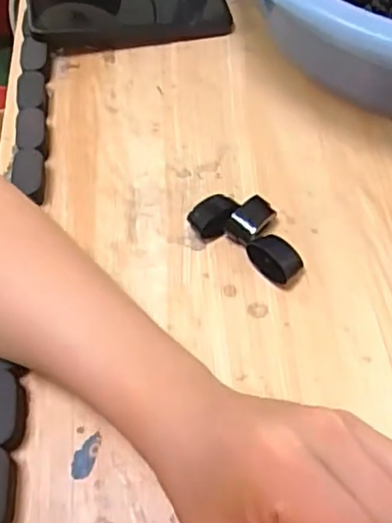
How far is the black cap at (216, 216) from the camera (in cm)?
37.6
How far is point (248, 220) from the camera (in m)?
0.366
